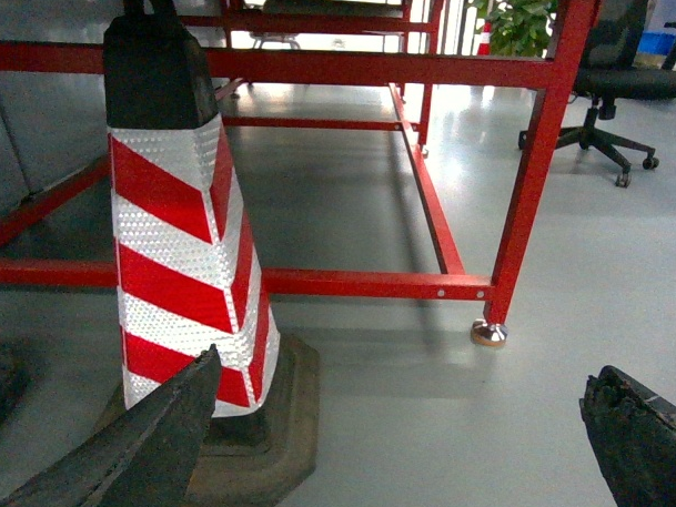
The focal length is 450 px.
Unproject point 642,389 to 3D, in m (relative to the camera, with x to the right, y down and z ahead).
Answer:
(0.057, 0.026, 0.080)

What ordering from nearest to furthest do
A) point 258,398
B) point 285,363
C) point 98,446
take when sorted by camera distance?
point 98,446 < point 258,398 < point 285,363

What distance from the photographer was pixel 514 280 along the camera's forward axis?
2.898ft

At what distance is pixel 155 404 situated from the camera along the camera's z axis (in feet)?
0.262

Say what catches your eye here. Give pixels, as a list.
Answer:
- green plant (520, 18)

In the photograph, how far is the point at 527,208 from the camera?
79.5 cm

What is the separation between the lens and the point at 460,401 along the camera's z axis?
825 mm

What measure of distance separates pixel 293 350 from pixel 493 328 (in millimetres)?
429

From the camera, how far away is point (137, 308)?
0.585 meters

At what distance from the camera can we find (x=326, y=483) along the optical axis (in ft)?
2.213

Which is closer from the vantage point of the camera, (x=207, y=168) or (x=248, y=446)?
(x=207, y=168)

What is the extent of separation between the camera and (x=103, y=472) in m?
0.066

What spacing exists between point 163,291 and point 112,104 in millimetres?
227

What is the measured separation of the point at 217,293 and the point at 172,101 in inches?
9.26

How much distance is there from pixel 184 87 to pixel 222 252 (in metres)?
0.195

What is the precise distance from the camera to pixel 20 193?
4.362ft

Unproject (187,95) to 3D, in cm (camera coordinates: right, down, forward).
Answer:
(-16.5, -17.3, 49.5)

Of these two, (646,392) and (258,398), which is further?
(258,398)
